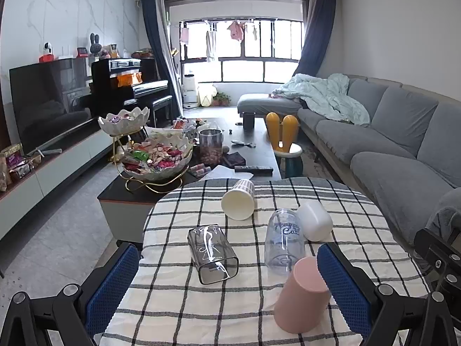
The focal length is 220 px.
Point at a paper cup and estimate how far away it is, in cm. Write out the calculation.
Location: (238, 198)
Opposite edges: (221, 199), (254, 199)
Size in the image = 254 - 221 = 33 px
True size ≈ 7.4 cm
Depth = focal length × true size / size in the image = 220 × 7.4 / 33 = 49.3 cm
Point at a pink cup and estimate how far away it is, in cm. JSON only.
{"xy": [301, 296], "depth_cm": 21.9}
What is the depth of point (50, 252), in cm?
94.9
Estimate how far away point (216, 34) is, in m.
3.74
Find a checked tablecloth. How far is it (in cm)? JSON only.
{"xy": [216, 323], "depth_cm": 27.3}
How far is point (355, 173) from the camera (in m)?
1.12
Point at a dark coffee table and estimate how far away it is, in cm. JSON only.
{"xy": [263, 150], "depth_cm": 111.2}
